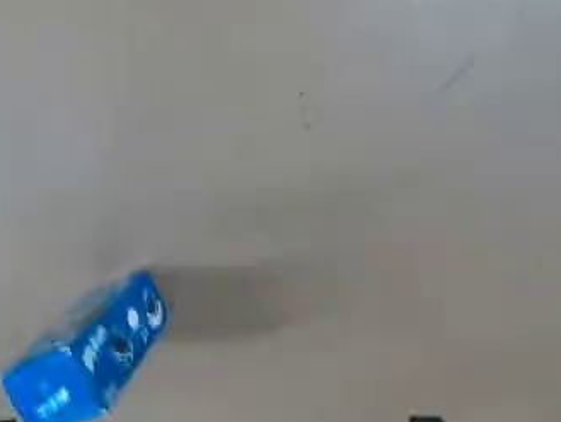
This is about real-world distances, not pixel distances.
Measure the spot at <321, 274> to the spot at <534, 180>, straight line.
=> 7.8 inches
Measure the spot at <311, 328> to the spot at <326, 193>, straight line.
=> 4.9 inches
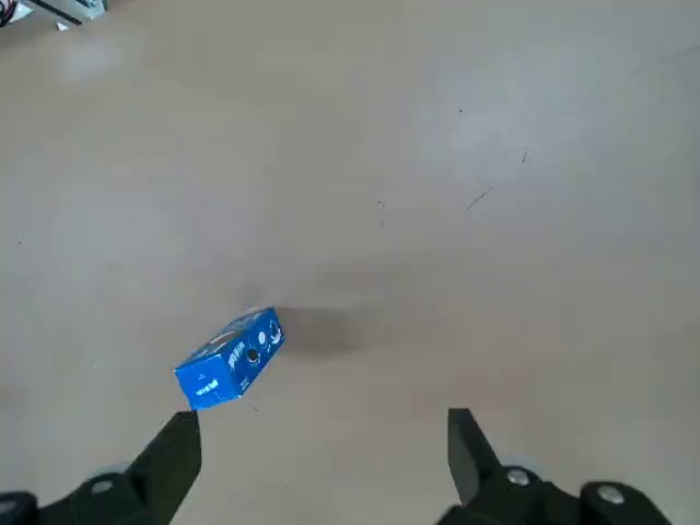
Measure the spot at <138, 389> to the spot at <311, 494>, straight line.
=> 12.4 inches
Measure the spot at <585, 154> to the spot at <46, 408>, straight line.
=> 35.1 inches
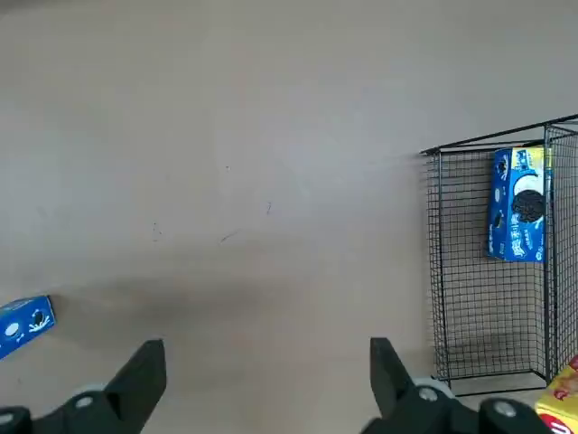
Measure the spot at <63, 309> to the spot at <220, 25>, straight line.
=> 21.6 inches
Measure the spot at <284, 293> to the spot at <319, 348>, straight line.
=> 4.5 inches
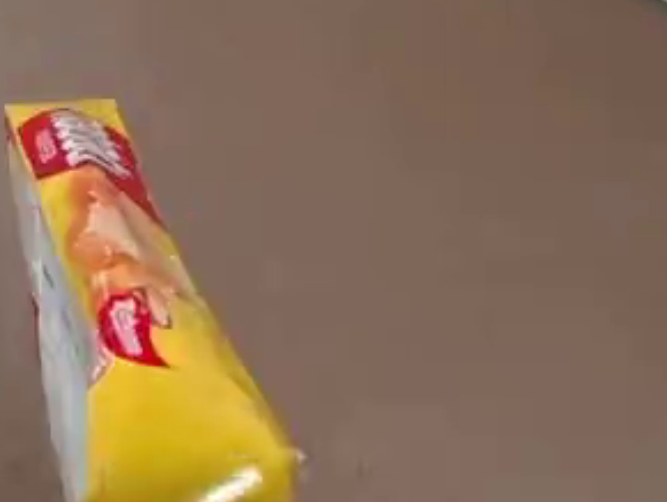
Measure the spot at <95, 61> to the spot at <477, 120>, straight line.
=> 8.9 inches
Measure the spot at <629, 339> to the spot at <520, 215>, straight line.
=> 3.2 inches
